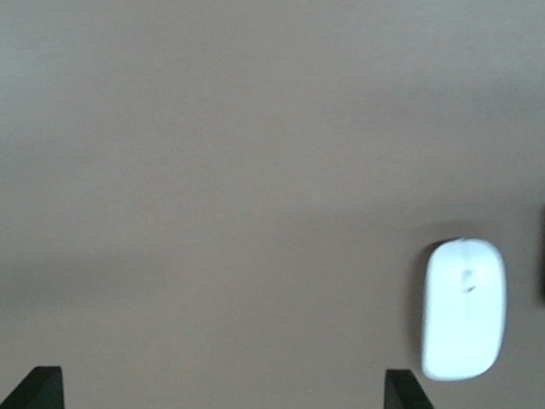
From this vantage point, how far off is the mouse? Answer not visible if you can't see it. around 40.9 centimetres
